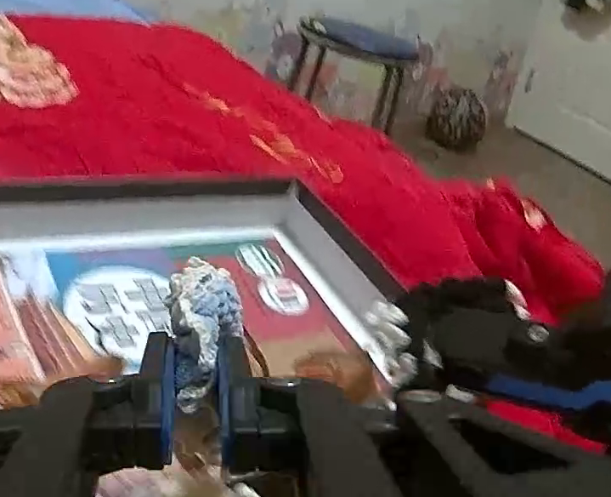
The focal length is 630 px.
The black open box seen at column 66, row 194 appears at a camera distance of 0.4 m.
In this image, the depth of the white door seen at column 605, row 81 is roughly 2.7 m.
Seen from the camera, of the dark ball seen at column 457, row 116 and the small stool seen at column 359, row 56 the further one is the dark ball.
Measured in 3D, the distance from the surface at column 456, row 470 to the white door seen at column 605, row 81 is 3.0 m.
The camera's distance to the surface at column 470, row 139 comes out to 2.4 m.
Along the camera's viewing axis, the surface at column 377, row 11 is 1.9 m out.
Of the surface at column 463, row 187 and the surface at column 79, row 285, the lower depth value goes to the surface at column 79, row 285.
When the surface at column 458, row 433 and the surface at column 478, row 138 are compared by distance to the camera, the closer is the surface at column 458, row 433.
